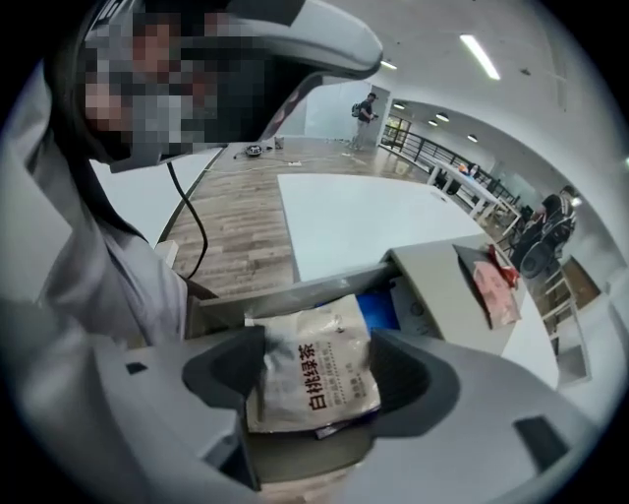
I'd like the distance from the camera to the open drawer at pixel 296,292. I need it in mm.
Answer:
96 mm
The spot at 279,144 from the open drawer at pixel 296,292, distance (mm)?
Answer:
3943 mm
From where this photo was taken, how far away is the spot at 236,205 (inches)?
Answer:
57 in
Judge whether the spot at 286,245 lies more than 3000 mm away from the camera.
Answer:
nope
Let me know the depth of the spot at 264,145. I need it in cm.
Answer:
293 cm
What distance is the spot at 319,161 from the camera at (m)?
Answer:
2.59 m
